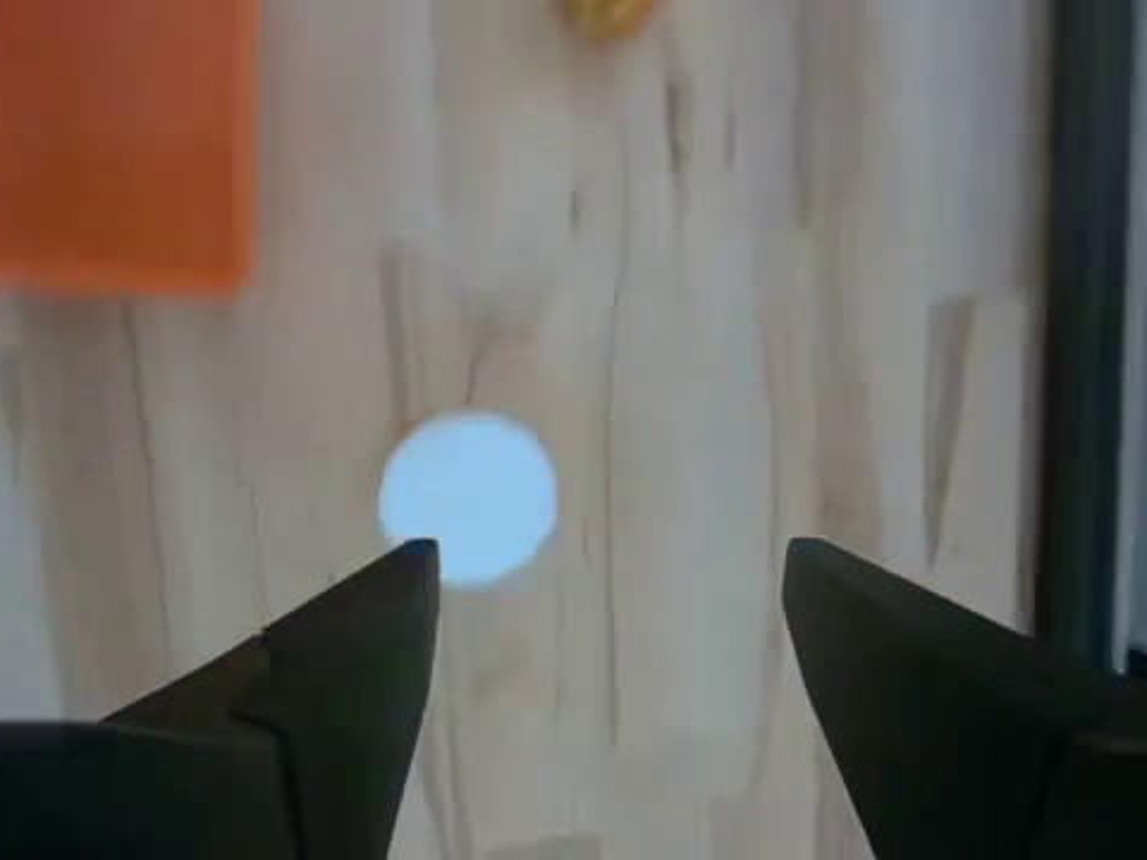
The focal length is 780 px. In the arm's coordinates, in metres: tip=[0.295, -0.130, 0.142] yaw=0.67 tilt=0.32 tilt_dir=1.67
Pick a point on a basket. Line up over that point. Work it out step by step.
Basket: pixel (15, 132)
Where the gripper would land: (520, 474)
Offset right in the image ≈ -0.141 m
Offset up in the image ≈ 0.095 m
Image right, in the arm's axes = (cos(yaw), sin(yaw)) = (cos(0.67), sin(0.67)) = (0.784, 0.621)
Image up, in the arm's axes = (-sin(yaw), cos(yaw)) = (-0.621, 0.784)
Move = offset right × image right + offset up × image up = -0.141 × (0.784, 0.621) + 0.095 × (-0.621, 0.784) = (-0.170, -0.013) m
New position = tip + move = (0.295, -0.130) + (-0.170, -0.013) = (0.125, -0.143) m
Distance to move = √((-0.170)² + (-0.013)²) = 0.170 m
Lined up before moving (within 0.02 m)? 0.170 ≥ 0.02, so no
